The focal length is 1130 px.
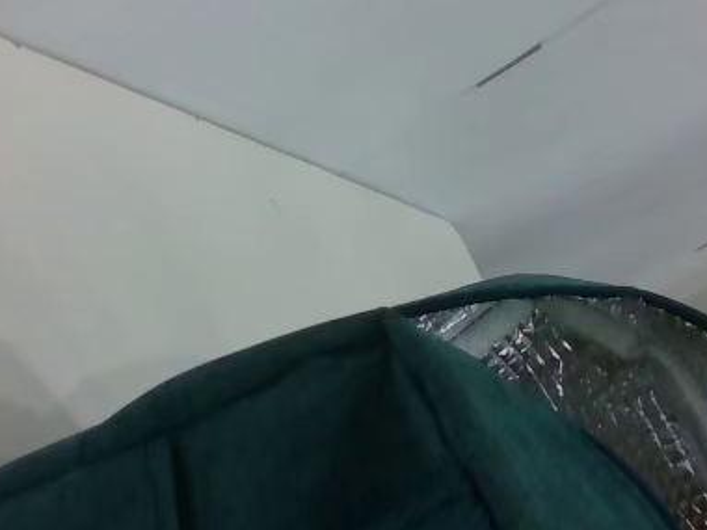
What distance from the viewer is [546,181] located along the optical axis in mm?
861

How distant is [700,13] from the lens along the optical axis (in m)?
0.686

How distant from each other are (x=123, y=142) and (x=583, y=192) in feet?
1.681

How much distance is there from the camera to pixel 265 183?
60.1 centimetres

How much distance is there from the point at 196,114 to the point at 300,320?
0.114 m

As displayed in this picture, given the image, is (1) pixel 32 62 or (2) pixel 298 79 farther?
(2) pixel 298 79

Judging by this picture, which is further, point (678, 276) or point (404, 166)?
point (678, 276)

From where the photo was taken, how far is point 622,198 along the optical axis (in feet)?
3.200

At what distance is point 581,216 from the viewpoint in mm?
977

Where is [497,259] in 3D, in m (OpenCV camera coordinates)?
(0.126, -0.005, 1.003)

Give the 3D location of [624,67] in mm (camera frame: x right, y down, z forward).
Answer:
(166, -121, 718)

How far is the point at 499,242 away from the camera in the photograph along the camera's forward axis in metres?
0.957

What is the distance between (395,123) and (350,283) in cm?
9.8

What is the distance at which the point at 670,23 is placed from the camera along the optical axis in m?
0.681

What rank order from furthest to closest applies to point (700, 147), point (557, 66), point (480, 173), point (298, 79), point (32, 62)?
point (700, 147) > point (480, 173) > point (557, 66) > point (298, 79) > point (32, 62)

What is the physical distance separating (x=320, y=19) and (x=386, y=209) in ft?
0.796

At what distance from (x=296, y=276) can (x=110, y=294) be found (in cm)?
16.7

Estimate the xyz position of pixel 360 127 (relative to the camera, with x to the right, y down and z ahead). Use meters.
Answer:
(0.003, -0.078, 0.648)

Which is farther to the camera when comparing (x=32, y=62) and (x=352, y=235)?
(x=352, y=235)

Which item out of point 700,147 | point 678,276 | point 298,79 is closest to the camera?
point 298,79

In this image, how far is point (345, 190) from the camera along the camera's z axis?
70.1cm

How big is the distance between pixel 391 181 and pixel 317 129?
0.419 ft

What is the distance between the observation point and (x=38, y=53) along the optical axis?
46.2 centimetres
